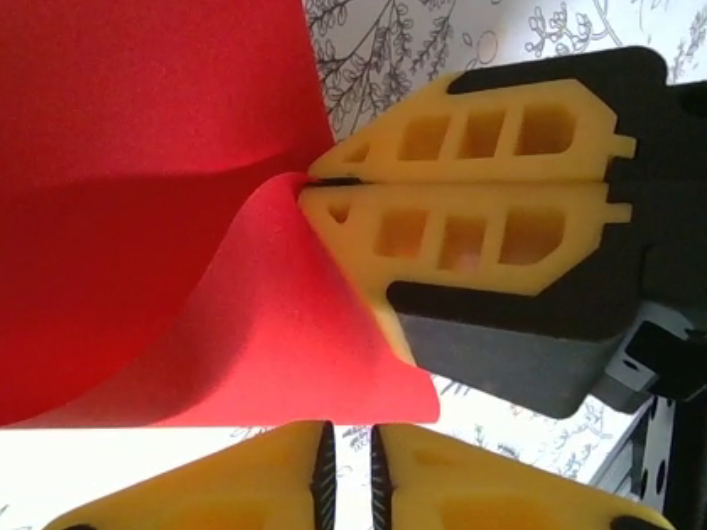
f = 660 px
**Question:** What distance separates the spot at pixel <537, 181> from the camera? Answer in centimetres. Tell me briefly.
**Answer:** 10.7 centimeters from the camera.

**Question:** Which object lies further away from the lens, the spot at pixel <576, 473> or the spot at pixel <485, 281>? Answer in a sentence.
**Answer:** The farther one is the spot at pixel <576, 473>.

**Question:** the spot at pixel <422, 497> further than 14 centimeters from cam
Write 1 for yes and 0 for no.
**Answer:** 0

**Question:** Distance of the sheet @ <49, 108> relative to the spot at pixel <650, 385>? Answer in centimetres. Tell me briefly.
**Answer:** Approximately 10.9 centimeters.

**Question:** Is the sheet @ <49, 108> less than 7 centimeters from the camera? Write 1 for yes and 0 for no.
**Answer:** 0

